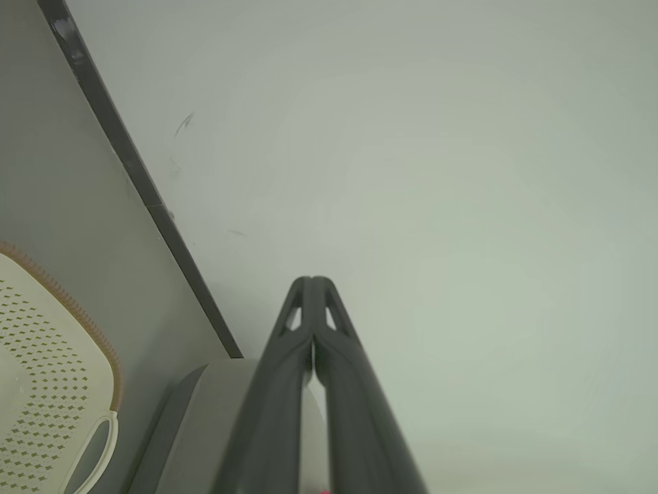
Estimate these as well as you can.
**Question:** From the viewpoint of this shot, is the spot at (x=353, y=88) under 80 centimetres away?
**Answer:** yes

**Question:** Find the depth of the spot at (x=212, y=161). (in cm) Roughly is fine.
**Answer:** approximately 47 centimetres

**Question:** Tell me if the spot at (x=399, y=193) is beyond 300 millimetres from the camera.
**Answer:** yes

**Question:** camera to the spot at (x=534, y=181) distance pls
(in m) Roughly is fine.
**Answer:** approximately 0.40 metres

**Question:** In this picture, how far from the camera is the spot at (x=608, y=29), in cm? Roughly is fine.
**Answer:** approximately 35 centimetres

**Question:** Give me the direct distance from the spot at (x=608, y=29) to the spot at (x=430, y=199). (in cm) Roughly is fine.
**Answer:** approximately 26 centimetres

